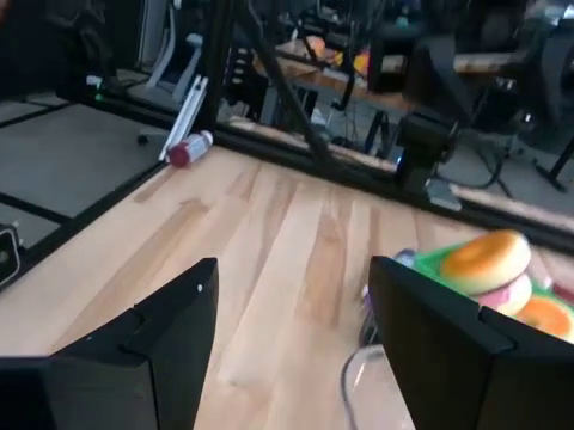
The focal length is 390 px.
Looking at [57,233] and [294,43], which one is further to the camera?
[294,43]

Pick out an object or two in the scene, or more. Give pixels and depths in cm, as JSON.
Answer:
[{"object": "basket", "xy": [432, 263], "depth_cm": 40.9}]

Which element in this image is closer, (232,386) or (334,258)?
(232,386)

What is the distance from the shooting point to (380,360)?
1.142ft

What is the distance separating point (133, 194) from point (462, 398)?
1.530 feet

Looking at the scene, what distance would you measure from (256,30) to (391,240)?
0.364m

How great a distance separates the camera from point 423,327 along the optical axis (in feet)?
0.258

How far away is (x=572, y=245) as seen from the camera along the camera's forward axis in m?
0.638

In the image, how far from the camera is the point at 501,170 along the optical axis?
12.186ft

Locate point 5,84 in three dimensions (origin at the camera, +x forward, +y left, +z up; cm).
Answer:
(255.2, 194.8, 90.6)

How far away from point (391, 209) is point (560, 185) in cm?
392.3

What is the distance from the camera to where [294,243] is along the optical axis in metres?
0.471

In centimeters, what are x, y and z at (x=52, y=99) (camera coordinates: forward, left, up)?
(283.5, 178.7, 87.8)

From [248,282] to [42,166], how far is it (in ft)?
6.841

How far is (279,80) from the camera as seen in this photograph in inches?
23.50

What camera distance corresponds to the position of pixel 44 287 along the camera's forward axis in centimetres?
31.7

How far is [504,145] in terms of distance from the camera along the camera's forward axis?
14.627 ft
